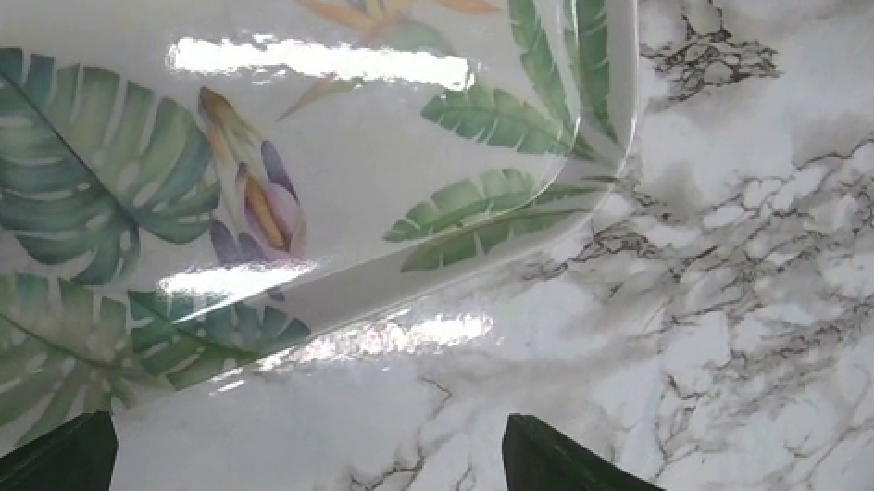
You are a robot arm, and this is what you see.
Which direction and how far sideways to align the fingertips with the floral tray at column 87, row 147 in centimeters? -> left by 6
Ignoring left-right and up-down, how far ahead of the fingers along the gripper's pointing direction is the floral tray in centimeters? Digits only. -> 7
